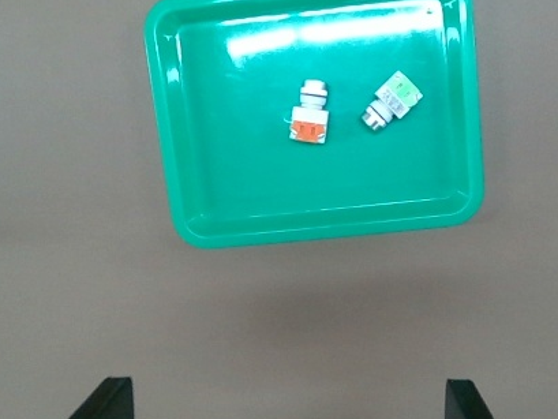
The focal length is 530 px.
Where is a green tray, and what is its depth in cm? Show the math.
Position in the image: (240, 160)
Opposite edges: (157, 126), (478, 91)
Apparent span = √((478 - 157)² + (126 - 91)²) = 323 px
Real span ≈ 33.3 cm
Distance from the camera = focal length · real span / apparent span = 530 · 33.3 / 323 = 54.6 cm
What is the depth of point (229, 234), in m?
0.571
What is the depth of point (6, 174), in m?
0.596
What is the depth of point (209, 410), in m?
0.634
